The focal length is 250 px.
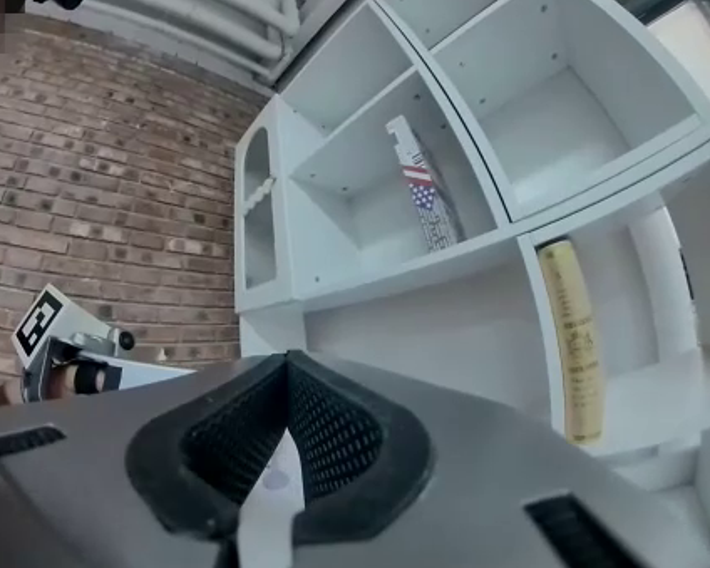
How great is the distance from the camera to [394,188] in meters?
0.65

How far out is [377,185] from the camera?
2.254ft

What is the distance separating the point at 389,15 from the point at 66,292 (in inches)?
41.37

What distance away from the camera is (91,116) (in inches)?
17.22

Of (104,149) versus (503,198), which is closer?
(503,198)

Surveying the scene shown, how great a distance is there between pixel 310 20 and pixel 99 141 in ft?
3.99

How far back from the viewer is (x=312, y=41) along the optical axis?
1.03 metres

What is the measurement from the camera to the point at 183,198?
714mm

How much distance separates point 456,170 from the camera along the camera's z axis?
0.54m

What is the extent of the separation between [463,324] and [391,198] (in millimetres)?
354

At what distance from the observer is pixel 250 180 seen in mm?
743

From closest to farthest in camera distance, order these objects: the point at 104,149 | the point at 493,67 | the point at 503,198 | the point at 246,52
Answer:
the point at 503,198
the point at 493,67
the point at 104,149
the point at 246,52

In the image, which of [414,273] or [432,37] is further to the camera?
[432,37]

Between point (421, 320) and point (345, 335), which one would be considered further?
point (345, 335)

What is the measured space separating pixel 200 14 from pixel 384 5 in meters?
0.91

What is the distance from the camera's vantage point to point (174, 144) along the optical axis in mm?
700

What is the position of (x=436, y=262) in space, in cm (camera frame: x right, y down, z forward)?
(11.0, -2.7, 34.8)

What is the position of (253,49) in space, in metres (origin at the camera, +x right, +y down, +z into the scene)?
(-0.423, -1.107, 0.811)

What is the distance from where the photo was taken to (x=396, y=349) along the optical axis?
0.68 m

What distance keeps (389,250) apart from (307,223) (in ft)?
0.74

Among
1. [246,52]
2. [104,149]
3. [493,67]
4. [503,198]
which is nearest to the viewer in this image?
[503,198]

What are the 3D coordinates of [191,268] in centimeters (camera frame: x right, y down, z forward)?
(-52.4, -3.2, 71.2)

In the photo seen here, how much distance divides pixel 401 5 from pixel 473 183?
46.5 centimetres
